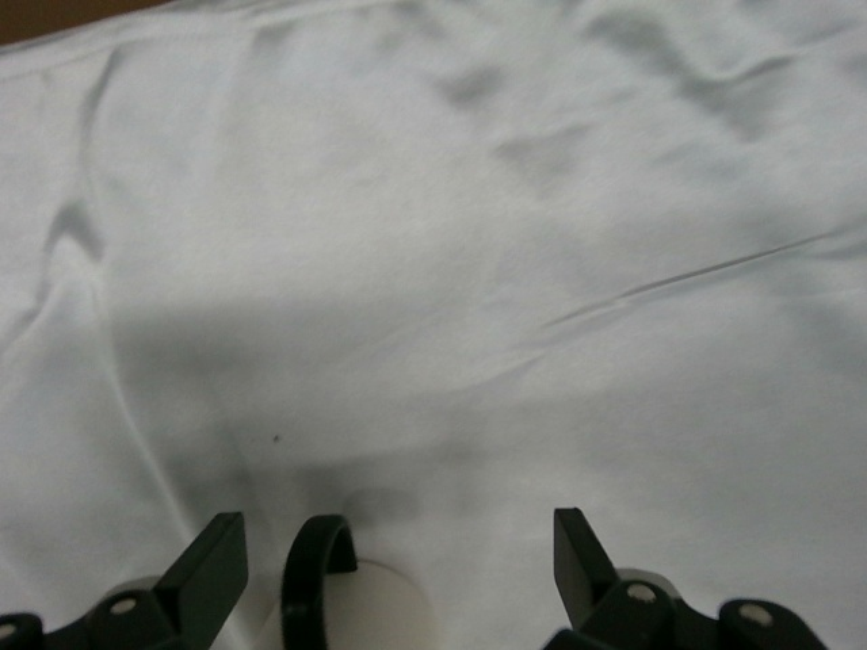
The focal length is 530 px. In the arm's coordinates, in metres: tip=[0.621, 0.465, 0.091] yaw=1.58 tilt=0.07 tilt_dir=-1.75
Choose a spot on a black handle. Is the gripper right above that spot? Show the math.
Black handle: at (316, 584)
Going straight down, the gripper lands at: (425, 431)
Offset right in the image ≈ -0.035 m
Offset up in the image ≈ -0.038 m
Image right, in the arm's axes = (cos(yaw), sin(yaw)) = (cos(1.58), sin(1.58)) = (-0.009, 1.000)
Image up, in the arm's axes = (-sin(yaw), cos(yaw)) = (-1.000, -0.009)
Move = offset right × image right + offset up × image up = -0.035 × (-0.009, 1.000) + (-0.038) × (-1.000, -0.009) = (0.038, -0.035) m
New position = tip + move = (0.621, 0.465) + (0.038, -0.035) = (0.659, 0.430) m
Length of the move = √(0.038² + (-0.035)²) = 0.052 m
Lined up (within 0.02 m)? 0.052 ≥ 0.02, so no
